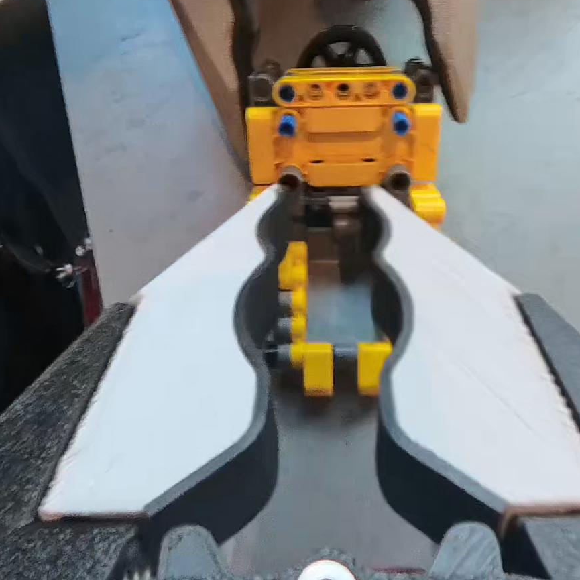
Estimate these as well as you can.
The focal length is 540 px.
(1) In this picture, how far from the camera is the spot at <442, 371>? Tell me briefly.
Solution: Roughly 8.1 centimeters from the viewpoint.
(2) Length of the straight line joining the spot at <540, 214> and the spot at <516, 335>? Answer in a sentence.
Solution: It's about 11.5 centimeters.
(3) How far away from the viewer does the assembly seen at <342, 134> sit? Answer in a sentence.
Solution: The depth is 15.4 centimeters.
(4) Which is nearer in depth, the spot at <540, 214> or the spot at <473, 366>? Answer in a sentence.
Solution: That would be the spot at <473, 366>.
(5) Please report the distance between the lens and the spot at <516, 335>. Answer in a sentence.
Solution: It's 8.6 centimeters away.
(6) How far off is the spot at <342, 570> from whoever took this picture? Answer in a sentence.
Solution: Its depth is about 5.9 centimeters.
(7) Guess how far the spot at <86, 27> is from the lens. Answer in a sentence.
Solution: It's 22.6 centimeters away.
